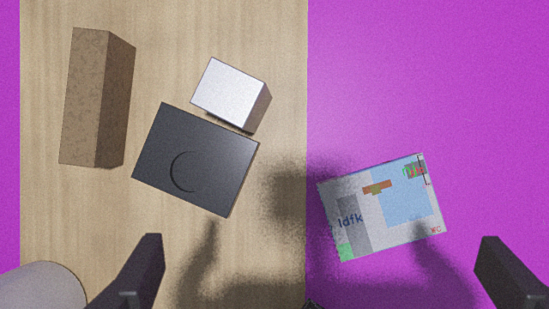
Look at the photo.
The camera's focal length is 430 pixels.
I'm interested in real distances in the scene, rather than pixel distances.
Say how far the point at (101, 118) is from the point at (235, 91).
9.6cm
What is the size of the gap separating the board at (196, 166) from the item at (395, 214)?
4.8cm
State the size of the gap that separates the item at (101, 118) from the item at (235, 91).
6.2cm
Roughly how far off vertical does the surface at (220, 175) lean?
90 deg
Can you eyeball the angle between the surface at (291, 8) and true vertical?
90 deg
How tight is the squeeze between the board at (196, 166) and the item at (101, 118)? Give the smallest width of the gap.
1.4cm
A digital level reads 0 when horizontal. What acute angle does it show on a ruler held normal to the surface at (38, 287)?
0 deg
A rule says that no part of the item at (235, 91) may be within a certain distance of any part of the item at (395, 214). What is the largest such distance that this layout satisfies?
5.6cm
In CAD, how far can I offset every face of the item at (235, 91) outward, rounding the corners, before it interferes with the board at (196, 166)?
0.4cm
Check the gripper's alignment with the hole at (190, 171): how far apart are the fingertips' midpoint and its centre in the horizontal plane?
8.3cm
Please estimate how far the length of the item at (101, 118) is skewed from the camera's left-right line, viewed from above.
83 deg
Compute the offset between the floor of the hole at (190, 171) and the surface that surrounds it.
0.6cm
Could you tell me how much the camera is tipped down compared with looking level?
87 deg
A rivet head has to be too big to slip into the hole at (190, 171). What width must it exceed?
2.9cm
